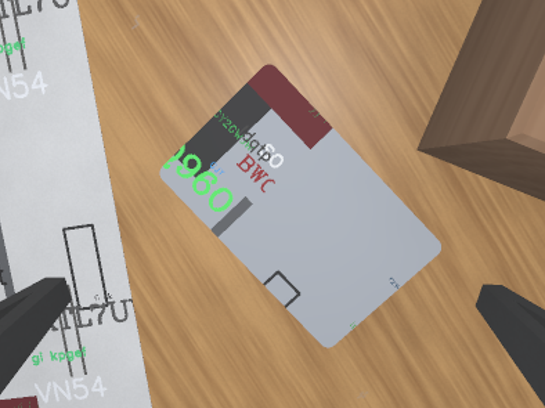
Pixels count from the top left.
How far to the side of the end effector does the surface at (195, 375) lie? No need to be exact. Left: 3 cm
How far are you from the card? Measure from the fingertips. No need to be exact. 3 cm
